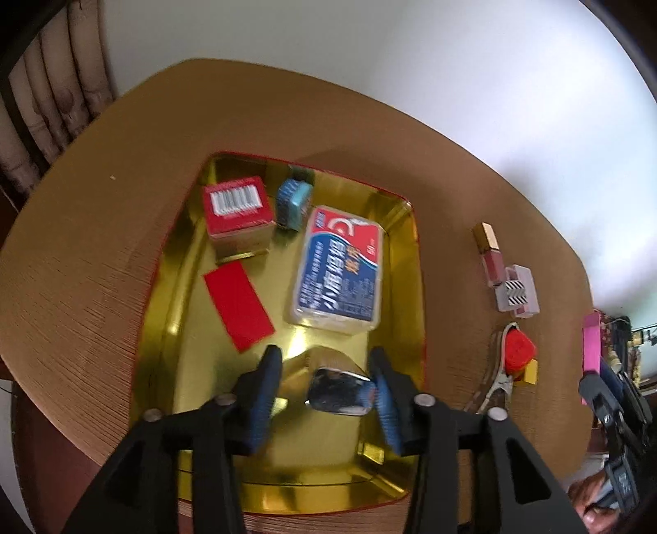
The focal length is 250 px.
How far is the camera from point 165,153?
226 mm

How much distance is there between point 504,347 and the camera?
0.223m

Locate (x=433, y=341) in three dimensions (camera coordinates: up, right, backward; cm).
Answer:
(-5.7, 10.6, -22.5)

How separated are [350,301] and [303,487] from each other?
6.08 inches

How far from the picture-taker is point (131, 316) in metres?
0.165

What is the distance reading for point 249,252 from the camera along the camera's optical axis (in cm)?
19.8

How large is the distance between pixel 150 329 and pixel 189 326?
3.9 cm

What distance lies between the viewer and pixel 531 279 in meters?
0.279

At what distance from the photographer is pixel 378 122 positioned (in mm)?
344

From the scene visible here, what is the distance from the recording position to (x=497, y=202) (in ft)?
1.186

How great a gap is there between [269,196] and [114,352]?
196mm

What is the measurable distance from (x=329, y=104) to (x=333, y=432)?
432mm

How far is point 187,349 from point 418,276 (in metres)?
0.186

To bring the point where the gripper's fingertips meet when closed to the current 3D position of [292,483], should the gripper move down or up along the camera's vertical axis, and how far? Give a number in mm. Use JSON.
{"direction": "down", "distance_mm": 122}

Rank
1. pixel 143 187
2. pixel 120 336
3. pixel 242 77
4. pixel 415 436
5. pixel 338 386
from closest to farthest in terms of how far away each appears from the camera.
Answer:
1. pixel 415 436
2. pixel 338 386
3. pixel 120 336
4. pixel 143 187
5. pixel 242 77

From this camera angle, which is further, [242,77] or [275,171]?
[242,77]

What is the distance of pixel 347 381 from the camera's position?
4.08 inches

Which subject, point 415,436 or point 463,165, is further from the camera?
point 463,165

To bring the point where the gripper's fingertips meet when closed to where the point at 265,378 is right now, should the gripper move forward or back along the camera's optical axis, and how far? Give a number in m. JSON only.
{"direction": "back", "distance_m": 0.034}

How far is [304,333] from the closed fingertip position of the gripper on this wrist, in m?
0.066

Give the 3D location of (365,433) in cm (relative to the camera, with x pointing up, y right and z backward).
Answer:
(-12.3, 3.3, -17.8)

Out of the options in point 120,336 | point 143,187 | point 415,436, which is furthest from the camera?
point 143,187

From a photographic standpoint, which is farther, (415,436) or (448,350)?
(448,350)

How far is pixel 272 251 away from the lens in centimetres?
21.2

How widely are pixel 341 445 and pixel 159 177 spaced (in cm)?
31.4

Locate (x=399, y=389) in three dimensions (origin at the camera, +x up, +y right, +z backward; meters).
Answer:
(-0.041, 0.029, -0.088)

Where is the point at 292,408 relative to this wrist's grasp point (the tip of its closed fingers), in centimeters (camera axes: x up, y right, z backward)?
(-6.1, -2.4, -4.3)
